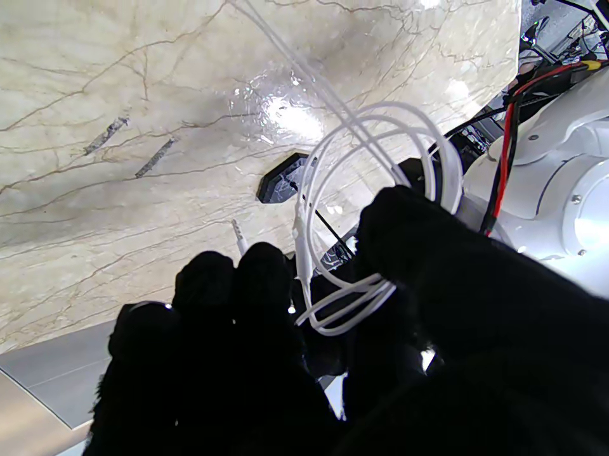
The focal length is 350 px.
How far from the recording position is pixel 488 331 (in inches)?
2.48

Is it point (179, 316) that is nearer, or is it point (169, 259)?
point (179, 316)

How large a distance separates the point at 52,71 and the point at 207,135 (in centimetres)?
13.8

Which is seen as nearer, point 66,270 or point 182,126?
point 182,126

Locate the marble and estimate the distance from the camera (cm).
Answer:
[47,224], 27.4 cm

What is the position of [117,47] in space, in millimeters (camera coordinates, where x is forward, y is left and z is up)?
(201, 113, 109)

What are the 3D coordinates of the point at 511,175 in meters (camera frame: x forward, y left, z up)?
(0.271, -0.156, 0.040)

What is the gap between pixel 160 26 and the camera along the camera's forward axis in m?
0.208

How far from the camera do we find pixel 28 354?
42.2 cm

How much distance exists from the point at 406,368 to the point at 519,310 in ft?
0.177

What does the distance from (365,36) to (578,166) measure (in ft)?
0.728

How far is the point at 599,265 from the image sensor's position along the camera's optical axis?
12.121 ft

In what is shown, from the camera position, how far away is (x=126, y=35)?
199 mm

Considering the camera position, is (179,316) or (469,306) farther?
(179,316)

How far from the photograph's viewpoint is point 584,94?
0.255 metres

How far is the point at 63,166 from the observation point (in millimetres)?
240

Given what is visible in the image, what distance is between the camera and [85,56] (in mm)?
193

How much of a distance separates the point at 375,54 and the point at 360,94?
55mm
